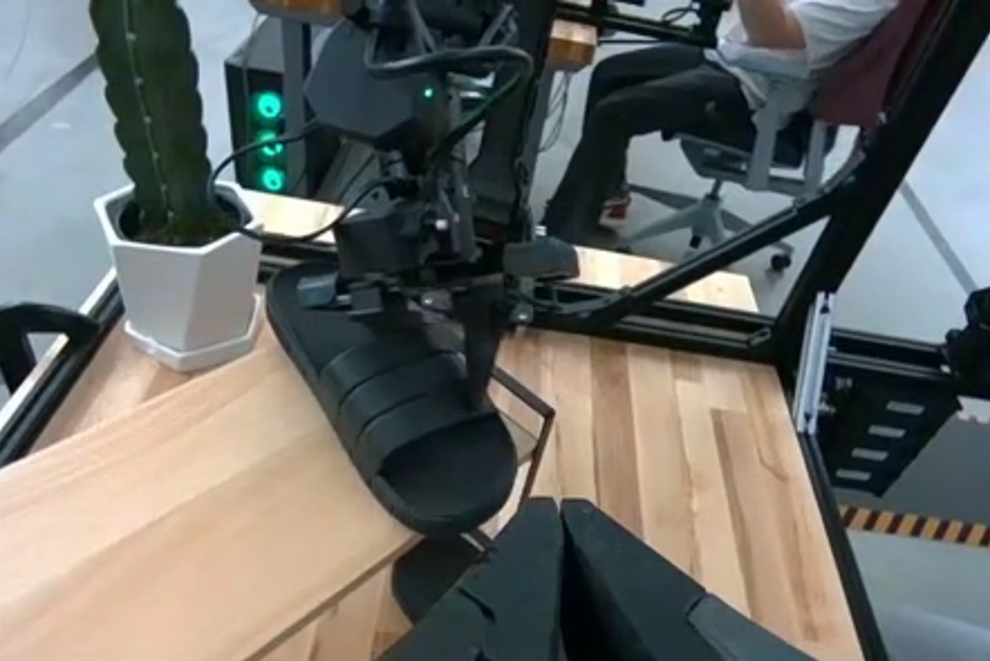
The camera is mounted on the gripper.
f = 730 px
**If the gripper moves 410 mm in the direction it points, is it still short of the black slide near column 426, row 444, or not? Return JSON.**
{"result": false}

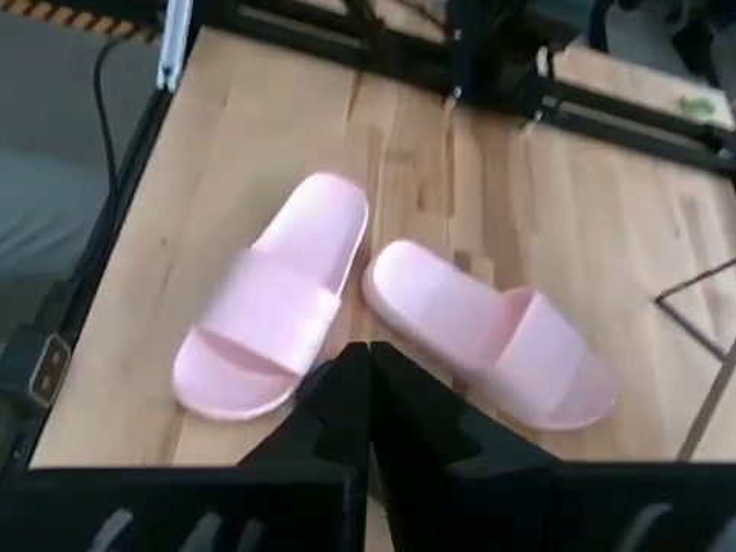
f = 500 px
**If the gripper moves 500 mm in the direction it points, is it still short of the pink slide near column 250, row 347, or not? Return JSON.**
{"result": false}

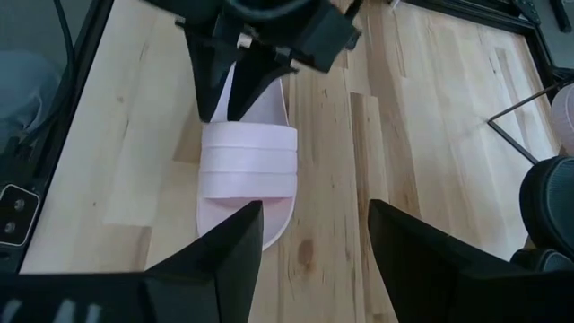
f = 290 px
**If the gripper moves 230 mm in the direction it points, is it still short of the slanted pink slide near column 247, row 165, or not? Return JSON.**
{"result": false}

